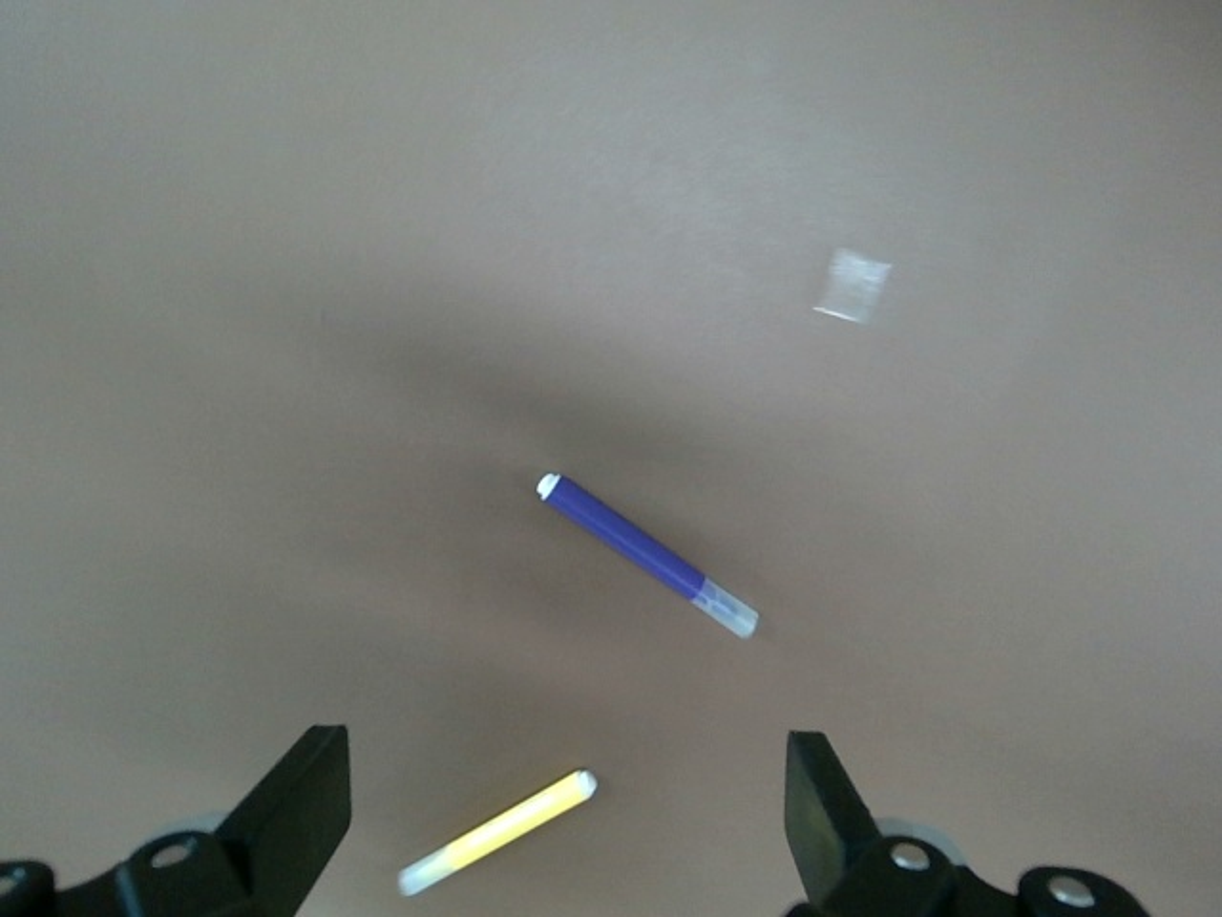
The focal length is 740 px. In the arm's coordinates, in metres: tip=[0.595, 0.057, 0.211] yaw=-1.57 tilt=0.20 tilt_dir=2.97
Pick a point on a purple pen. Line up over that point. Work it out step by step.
Purple pen: at (646, 554)
Spot straight below the gripper: (610, 471)
Gap right in the image ≈ 0.017 m
Gap up in the image ≈ -0.043 m
Image right, in the arm's axes = (cos(yaw), sin(yaw)) = (cos(-1.57), sin(-1.57)) = (0.001, -1.000)
Image up, in the arm's axes = (-sin(yaw), cos(yaw)) = (1.000, 0.001)
Move = gap right × image right + gap up × image up = 0.017 × (0.001, -1.000) + (-0.043) × (1.000, 0.001) = (-0.043, -0.017) m
New position = tip + move = (0.595, 0.057) + (-0.043, -0.017) = (0.552, 0.040) m
Distance to move = √((-0.043)² + (-0.017)²) = 0.046 m
Lined up to begin with (within 0.02 m)? 0.046 ≥ 0.02, so no
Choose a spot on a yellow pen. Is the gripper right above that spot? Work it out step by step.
Yellow pen: at (497, 835)
Spot straight below the gripper: (610, 471)
Gap right in the image ≈ -0.069 m
Gap up in the image ≈ -0.211 m
Image right, in the arm's axes = (cos(yaw), sin(yaw)) = (cos(-1.57), sin(-1.57)) = (0.001, -1.000)
Image up, in the arm's axes = (-sin(yaw), cos(yaw)) = (1.000, 0.001)
Move = gap right × image right + gap up × image up = -0.069 × (0.001, -1.000) + (-0.211) × (1.000, 0.001) = (-0.211, 0.069) m
New position = tip + move = (0.595, 0.057) + (-0.211, 0.069) = (0.384, 0.126) m
Distance to move = √((-0.211)² + 0.069²) = 0.222 m
Lined up (within 0.02 m)? 0.222 ≥ 0.02, so no
